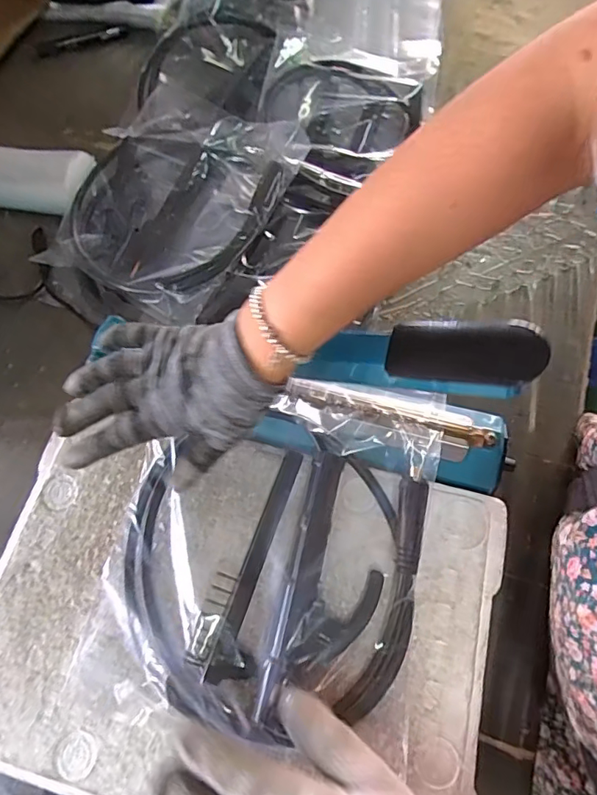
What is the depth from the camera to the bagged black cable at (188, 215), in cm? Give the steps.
Edges: (246, 120), (92, 323)
Physical size across the line of sight ≈ 30.8 cm
Apparent size = √((246 − 92)² + (323 − 120)²) = 255 px
Focal length ≈ 500 px
Depth = focal length × physical size ÷ apparent size = 500 × 30.8 ÷ 255 = 60.4 cm
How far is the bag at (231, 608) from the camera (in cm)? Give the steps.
Edges: (273, 407), (273, 743)
Physical size across the line of sight ≈ 26.9 cm
Apparent size = 743 − 407 = 336 px
Depth = focal length × physical size ÷ apparent size = 500 × 26.9 ÷ 336 = 40.0 cm
